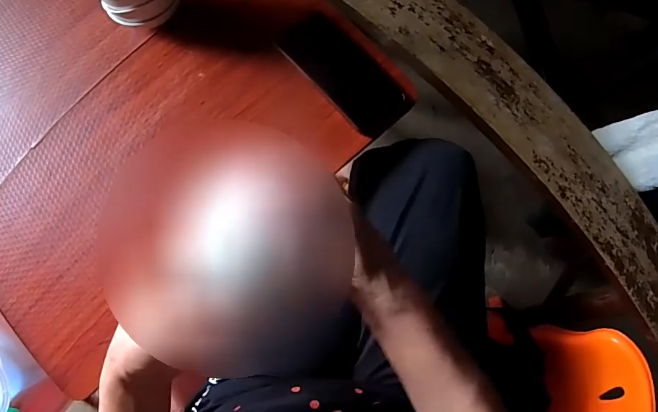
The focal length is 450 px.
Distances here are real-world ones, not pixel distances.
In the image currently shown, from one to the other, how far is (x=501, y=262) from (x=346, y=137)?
29.55 inches

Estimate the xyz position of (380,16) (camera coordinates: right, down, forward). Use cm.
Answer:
(7.6, -26.8, 58.6)

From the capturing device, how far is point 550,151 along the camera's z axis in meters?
0.580

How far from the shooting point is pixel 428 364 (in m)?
0.330

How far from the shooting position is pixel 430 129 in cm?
112.9

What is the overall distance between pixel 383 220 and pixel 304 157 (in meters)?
0.115

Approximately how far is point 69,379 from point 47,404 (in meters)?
0.183

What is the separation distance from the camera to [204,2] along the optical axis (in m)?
0.534

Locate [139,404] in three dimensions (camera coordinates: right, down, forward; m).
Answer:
(-0.145, 0.149, 0.295)

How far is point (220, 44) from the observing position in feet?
1.723

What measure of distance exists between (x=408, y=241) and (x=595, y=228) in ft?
1.036

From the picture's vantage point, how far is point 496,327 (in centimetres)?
81.4

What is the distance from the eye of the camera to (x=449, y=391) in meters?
0.329

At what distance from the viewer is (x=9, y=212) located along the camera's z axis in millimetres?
477

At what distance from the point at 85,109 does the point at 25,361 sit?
357 millimetres

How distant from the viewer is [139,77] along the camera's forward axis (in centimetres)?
51.3

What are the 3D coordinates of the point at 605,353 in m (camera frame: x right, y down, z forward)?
(0.477, 0.223, 0.619)
